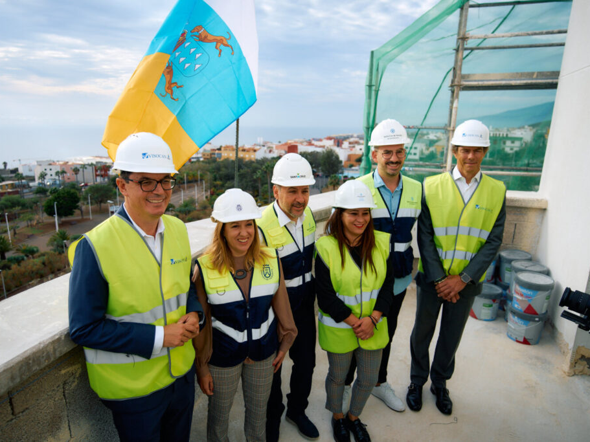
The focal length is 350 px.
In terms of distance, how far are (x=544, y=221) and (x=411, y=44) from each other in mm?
3166

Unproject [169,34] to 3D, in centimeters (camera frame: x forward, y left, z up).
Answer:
(260, 95, 140)

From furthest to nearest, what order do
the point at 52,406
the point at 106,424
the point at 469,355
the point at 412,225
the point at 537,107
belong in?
the point at 537,107 → the point at 469,355 → the point at 412,225 → the point at 106,424 → the point at 52,406

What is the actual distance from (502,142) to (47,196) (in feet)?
258

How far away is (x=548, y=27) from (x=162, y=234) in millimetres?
5922

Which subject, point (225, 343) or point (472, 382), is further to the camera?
point (472, 382)

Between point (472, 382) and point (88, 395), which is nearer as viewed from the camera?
point (88, 395)

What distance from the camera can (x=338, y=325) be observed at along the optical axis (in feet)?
8.02

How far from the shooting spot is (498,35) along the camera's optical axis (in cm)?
505

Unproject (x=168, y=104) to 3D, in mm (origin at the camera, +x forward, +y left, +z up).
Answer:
(2564, 943, 863)

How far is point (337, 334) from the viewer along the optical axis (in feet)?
8.06

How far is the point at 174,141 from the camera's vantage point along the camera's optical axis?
8.63 ft

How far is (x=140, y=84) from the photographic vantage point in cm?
246

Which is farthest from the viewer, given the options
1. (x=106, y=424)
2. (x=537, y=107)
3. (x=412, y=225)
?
(x=537, y=107)

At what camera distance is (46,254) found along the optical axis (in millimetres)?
47953

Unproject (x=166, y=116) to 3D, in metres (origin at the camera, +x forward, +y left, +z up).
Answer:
(2.55, 0.95, 0.77)

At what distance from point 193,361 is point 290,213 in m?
1.11

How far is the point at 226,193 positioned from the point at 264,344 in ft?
3.07

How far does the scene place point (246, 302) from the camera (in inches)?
78.4

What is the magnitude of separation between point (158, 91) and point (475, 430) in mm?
3578

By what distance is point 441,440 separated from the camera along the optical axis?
2.71m

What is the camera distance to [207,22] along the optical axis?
8.97ft

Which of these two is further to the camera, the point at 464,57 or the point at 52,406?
the point at 464,57
